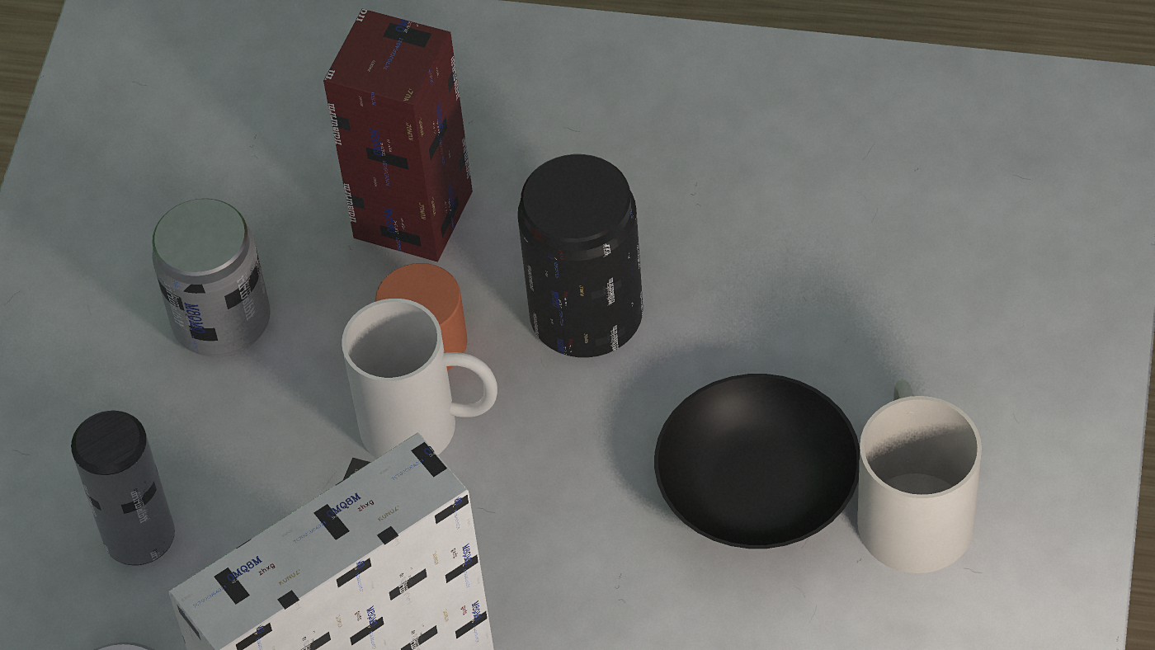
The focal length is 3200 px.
Give me the width of the mug at (919,464), please. (in feet) Digits only.
=> 0.3
The length of the jar at (210,277) is what in feet? Digits only.
=> 0.4
The mug at (919,464): how long in feet? Digits only.
=> 0.4
